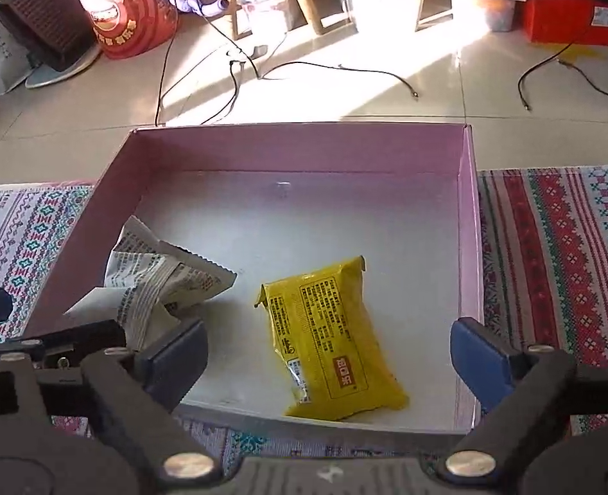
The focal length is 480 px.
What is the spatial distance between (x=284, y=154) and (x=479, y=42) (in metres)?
0.857

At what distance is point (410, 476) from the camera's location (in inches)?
2.21

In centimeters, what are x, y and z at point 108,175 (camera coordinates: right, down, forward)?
(-14.4, -5.0, 32.7)

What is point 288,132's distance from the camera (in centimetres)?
32.7

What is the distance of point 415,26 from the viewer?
1027 millimetres

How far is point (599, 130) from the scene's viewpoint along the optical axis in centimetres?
75.5

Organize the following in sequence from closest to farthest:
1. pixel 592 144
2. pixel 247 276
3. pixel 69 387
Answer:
pixel 69 387
pixel 247 276
pixel 592 144

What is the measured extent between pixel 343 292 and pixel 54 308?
0.182 meters

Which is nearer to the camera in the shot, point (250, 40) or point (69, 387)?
point (69, 387)

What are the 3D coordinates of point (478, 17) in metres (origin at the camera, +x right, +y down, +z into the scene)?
(0.406, -0.534, 0.973)

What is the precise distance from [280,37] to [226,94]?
0.785 feet

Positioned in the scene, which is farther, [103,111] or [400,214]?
[103,111]

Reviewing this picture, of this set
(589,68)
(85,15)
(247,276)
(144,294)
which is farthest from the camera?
(85,15)

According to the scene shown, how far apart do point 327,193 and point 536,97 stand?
715mm

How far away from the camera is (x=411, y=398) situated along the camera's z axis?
0.768ft

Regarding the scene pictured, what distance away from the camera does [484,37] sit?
98.2 cm

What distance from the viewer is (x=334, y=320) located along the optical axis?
233 mm

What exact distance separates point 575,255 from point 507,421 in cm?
24.5

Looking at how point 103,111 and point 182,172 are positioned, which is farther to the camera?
point 103,111

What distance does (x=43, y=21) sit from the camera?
3.706 ft

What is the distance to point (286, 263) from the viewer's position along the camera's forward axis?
0.306 metres

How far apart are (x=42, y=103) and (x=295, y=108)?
31.22 inches

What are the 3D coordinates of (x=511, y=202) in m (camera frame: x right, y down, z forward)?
(0.139, -0.029, 0.300)
